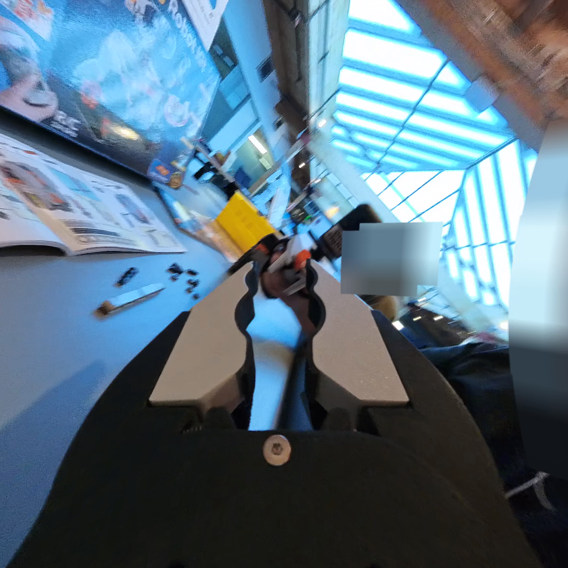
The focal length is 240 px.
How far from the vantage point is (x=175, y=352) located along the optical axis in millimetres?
77

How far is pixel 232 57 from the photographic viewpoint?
4733 mm

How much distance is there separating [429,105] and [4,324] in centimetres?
634.1

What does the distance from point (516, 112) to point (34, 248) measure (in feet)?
10.29

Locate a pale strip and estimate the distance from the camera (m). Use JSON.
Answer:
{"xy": [129, 299], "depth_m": 0.183}

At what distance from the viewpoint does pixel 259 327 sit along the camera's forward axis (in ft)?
1.23

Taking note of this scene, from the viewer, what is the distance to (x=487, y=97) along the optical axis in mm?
2007

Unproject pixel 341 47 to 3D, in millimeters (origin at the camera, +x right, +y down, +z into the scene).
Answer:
(1090, -4498, 4538)

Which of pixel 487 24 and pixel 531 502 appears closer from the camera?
pixel 531 502

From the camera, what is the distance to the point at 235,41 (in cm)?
442.4

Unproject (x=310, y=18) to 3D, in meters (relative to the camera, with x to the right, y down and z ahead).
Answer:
(0.381, -3.868, 3.471)

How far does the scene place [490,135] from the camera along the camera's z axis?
4.27 meters

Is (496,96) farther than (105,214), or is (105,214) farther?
(496,96)

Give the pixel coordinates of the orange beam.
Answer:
(302, 256)

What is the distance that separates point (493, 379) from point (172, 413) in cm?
39.4

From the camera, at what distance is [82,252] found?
0.602ft

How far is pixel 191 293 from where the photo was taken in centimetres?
28.1

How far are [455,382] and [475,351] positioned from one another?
65 mm

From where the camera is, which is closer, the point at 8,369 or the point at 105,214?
the point at 8,369
